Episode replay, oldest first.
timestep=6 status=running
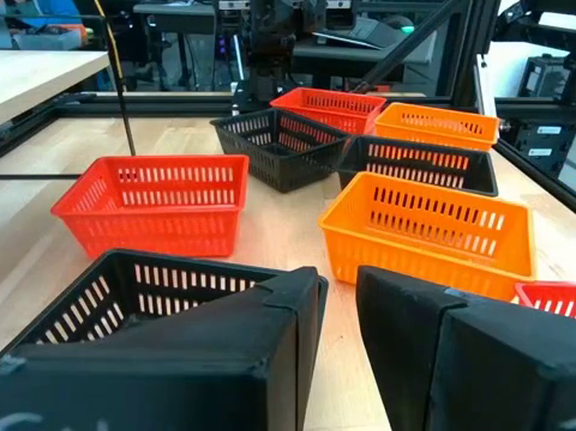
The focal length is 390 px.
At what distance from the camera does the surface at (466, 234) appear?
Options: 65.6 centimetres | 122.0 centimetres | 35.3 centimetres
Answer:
35.3 centimetres
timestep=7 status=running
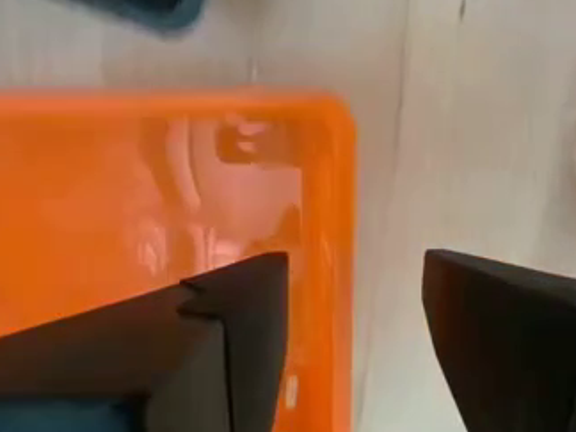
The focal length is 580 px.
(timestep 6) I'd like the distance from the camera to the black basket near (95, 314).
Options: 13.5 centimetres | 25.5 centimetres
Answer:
25.5 centimetres
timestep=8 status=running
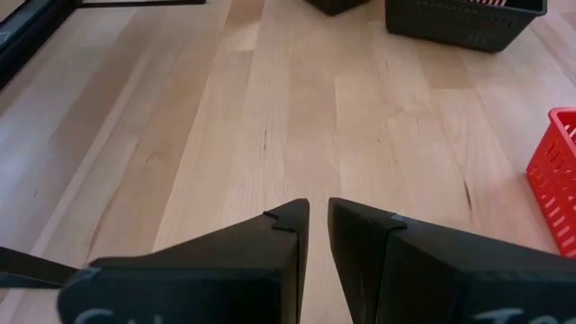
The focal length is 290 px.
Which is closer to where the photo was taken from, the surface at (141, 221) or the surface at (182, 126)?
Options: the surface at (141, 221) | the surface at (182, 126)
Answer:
the surface at (141, 221)
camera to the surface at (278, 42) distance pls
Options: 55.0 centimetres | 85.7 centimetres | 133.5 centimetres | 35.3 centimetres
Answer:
35.3 centimetres
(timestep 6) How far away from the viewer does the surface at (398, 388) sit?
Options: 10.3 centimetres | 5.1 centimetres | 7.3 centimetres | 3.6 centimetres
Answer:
7.3 centimetres
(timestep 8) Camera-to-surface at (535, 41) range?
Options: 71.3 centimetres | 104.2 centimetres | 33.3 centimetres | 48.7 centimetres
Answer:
33.3 centimetres
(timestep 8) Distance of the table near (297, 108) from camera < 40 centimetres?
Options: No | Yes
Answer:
Yes
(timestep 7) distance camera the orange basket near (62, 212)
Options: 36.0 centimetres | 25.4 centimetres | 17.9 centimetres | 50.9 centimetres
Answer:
17.9 centimetres
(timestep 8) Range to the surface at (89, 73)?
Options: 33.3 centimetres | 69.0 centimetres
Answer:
33.3 centimetres
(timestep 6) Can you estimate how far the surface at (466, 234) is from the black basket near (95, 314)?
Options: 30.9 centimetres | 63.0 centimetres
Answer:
30.9 centimetres
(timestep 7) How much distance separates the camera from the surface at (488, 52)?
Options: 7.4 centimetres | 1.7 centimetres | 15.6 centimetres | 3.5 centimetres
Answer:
15.6 centimetres
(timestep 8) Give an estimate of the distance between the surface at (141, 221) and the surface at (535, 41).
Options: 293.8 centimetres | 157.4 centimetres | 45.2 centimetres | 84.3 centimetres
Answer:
45.2 centimetres
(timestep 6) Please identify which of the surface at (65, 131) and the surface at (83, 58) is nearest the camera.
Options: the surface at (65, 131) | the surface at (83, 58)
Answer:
the surface at (83, 58)
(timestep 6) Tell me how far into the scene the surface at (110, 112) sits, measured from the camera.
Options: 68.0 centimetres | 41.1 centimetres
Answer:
68.0 centimetres
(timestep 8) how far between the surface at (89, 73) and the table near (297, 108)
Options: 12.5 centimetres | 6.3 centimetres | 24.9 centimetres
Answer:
24.9 centimetres
